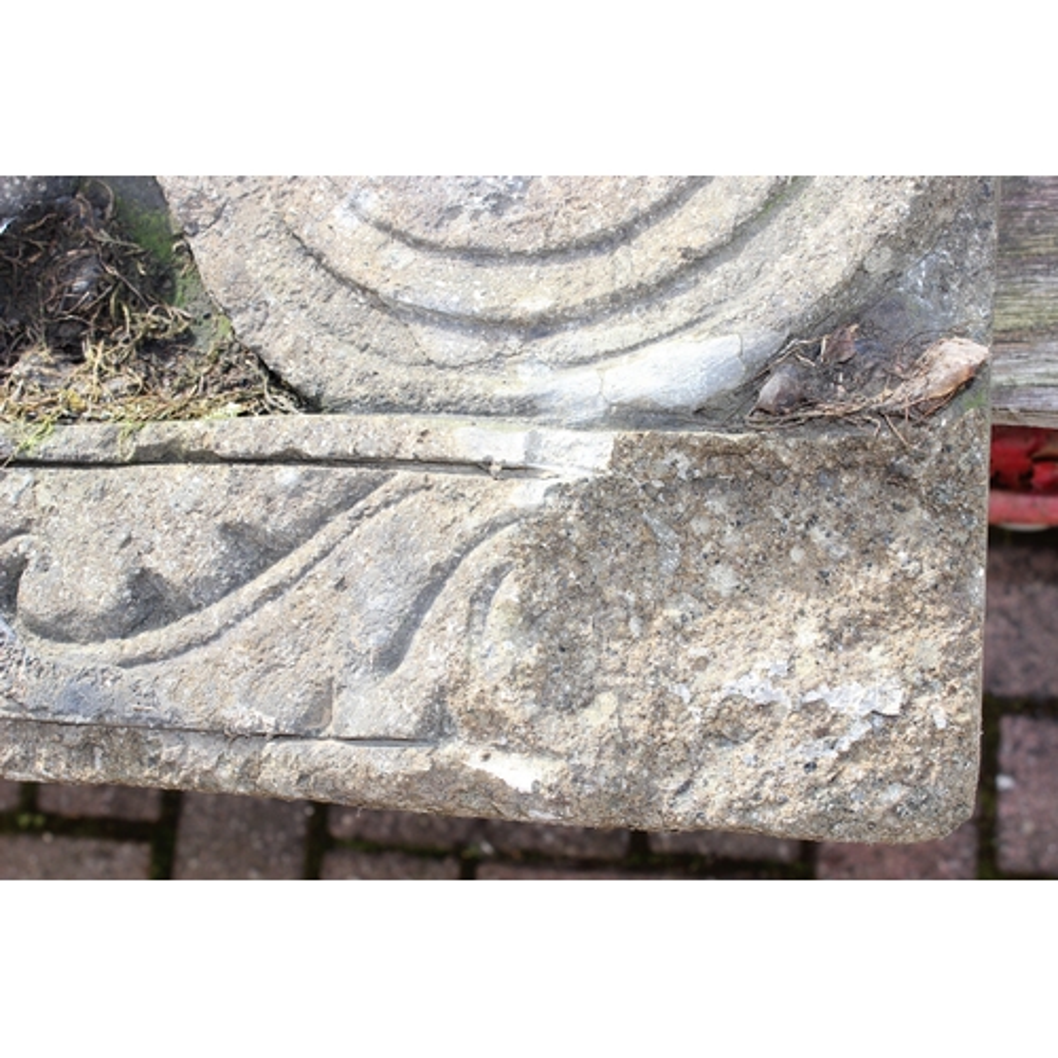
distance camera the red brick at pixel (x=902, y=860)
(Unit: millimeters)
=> About 1914 millimeters from the camera.
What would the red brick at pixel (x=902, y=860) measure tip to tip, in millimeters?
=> Somewhere around 182 millimeters.
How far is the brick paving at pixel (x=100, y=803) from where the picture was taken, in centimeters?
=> I'd say 200 centimeters.
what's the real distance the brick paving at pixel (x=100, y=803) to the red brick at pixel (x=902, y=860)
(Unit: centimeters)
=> Around 94 centimeters.
